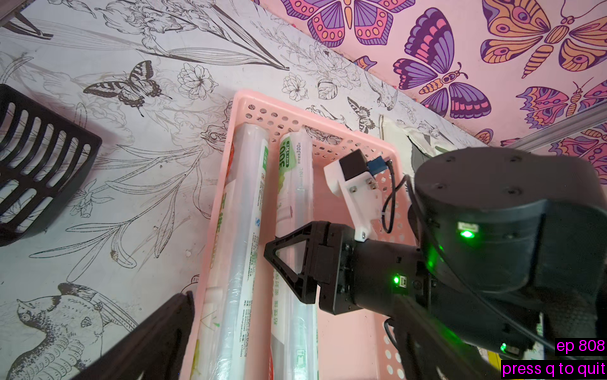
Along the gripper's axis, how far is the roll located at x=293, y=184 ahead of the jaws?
~0.167 meters.
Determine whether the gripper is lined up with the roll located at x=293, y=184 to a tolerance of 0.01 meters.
No.
